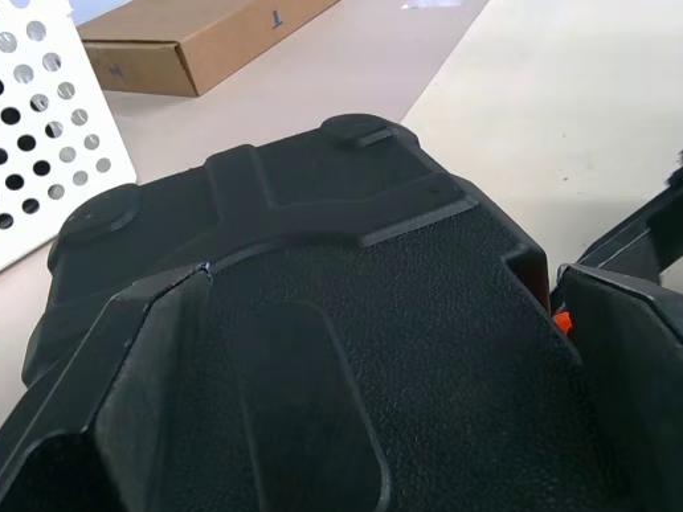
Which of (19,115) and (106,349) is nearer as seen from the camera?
(106,349)

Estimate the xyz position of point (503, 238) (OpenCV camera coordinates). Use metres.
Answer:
(0.039, -0.004, 0.126)

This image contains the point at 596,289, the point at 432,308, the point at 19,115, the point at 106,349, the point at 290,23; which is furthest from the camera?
the point at 290,23

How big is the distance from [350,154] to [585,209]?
111mm

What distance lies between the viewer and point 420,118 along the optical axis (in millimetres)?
312

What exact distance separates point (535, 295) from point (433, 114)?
0.214 meters

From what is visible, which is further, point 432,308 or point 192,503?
point 432,308

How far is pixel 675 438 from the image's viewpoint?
67 millimetres

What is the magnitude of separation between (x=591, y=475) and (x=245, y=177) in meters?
0.127

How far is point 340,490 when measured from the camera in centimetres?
8.0

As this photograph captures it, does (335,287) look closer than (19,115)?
Yes

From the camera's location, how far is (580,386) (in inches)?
3.49

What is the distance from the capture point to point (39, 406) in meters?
0.061

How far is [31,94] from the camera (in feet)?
0.815

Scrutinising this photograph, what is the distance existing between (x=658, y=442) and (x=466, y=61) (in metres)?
0.342

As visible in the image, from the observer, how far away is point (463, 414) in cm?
8.9

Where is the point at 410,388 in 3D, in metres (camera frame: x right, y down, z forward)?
(0.012, 0.024, 0.093)

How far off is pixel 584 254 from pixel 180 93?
344mm

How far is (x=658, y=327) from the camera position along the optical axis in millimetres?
71

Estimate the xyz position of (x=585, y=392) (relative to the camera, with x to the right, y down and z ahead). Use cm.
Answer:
(4.1, 2.3, 8.7)

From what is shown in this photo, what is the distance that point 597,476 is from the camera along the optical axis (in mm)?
77

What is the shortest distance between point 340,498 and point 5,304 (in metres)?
0.226

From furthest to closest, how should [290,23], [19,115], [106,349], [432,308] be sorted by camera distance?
[290,23], [19,115], [432,308], [106,349]
